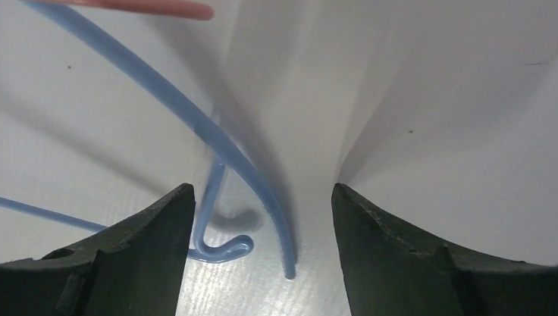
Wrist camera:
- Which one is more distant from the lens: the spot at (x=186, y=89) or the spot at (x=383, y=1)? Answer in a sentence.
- The spot at (x=186, y=89) is more distant.
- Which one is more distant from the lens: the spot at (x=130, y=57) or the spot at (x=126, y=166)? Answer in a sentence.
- The spot at (x=126, y=166) is more distant.
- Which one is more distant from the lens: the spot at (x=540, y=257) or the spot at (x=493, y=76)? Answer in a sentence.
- The spot at (x=540, y=257) is more distant.
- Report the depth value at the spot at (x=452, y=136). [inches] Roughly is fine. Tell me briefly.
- Roughly 5 inches from the viewpoint.
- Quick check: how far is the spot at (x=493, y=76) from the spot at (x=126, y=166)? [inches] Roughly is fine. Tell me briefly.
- Best guess: 7 inches.
